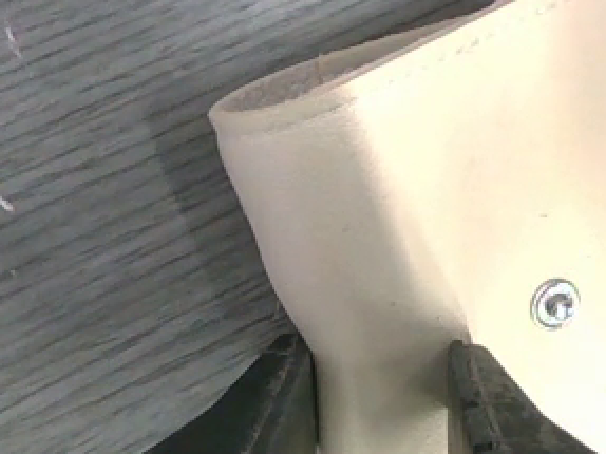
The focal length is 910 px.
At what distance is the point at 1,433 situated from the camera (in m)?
0.145

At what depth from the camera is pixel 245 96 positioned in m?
0.134

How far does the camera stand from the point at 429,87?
0.125m

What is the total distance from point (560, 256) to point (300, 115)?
0.053 m

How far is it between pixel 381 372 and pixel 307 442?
1.5 centimetres

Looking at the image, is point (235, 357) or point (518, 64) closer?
point (518, 64)

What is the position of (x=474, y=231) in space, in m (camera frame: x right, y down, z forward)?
(0.026, 0.001, 0.137)

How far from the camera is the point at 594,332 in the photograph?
5.97 inches

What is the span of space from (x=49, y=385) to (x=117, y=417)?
0.039 feet

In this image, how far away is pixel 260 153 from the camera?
4.85 inches

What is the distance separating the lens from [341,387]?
0.138 meters

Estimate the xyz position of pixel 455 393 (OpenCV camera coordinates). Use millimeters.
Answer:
(21, 22, 120)

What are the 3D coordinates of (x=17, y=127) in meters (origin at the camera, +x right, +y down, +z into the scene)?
(-0.040, -0.014, 0.135)

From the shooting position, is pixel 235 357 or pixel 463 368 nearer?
pixel 463 368

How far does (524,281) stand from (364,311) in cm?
3.0

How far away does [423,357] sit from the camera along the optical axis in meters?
0.139

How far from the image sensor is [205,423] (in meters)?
0.107

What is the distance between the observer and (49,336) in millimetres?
143

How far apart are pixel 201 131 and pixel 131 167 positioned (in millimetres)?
12

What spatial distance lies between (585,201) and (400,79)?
0.042 meters
